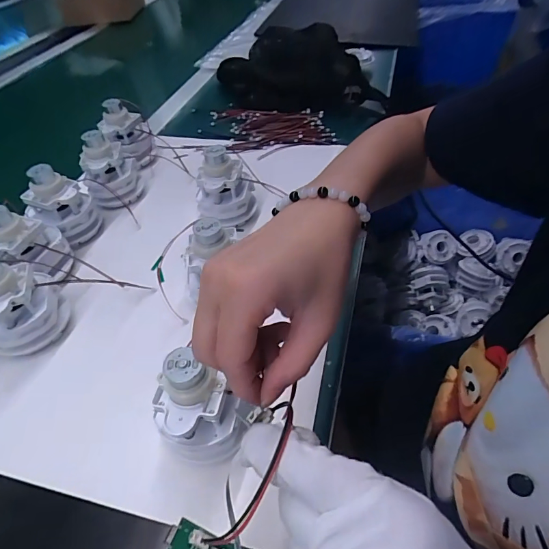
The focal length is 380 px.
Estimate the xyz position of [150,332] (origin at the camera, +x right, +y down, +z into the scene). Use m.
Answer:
(-0.116, 0.054, 0.354)

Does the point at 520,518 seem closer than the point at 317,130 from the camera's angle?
Yes

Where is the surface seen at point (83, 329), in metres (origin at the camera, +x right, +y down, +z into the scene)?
(-0.182, 0.053, 0.360)

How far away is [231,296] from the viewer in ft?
0.537

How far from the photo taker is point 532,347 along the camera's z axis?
0.842ft

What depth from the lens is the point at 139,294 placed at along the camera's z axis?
0.378 meters

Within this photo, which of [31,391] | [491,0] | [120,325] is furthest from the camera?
[491,0]

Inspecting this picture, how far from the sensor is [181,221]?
1.762 feet

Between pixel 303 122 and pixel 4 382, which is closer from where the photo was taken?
pixel 4 382

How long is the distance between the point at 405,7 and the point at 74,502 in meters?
1.377

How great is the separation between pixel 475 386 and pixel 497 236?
60.6cm

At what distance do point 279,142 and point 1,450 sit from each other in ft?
1.582

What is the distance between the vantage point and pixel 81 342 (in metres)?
0.353

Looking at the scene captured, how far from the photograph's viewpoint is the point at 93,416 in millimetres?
306

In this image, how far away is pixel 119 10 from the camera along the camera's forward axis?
3.591 feet

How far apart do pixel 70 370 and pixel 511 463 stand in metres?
0.351

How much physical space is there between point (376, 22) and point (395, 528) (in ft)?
3.796

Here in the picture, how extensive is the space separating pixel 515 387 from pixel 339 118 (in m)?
0.482

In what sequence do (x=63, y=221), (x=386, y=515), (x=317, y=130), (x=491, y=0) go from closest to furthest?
(x=386, y=515) < (x=63, y=221) < (x=317, y=130) < (x=491, y=0)

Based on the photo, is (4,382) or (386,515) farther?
(4,382)

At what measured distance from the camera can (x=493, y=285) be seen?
75.0cm

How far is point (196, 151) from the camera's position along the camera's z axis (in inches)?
21.97

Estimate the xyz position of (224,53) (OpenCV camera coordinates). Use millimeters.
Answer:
(-110, -484, 827)
